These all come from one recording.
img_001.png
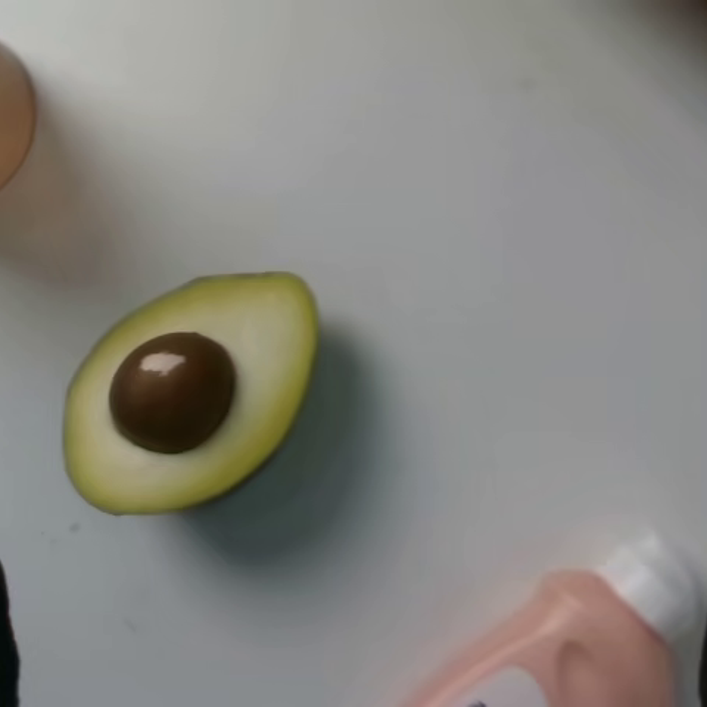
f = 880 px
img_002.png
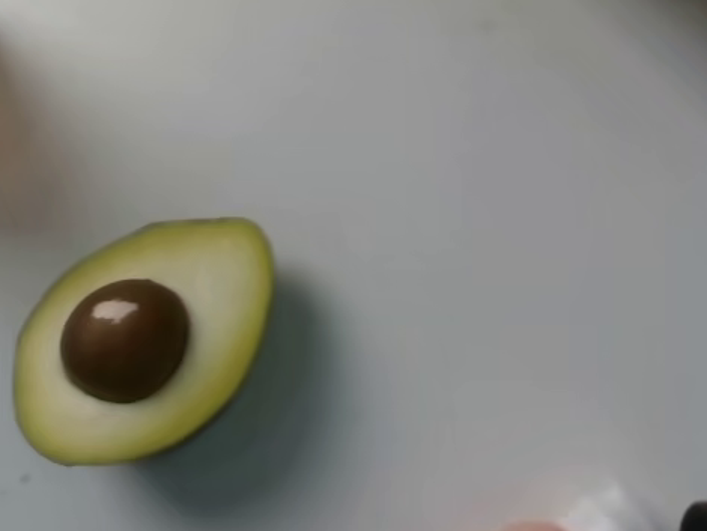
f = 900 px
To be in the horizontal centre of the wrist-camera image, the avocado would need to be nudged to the right.
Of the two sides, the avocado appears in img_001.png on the left.
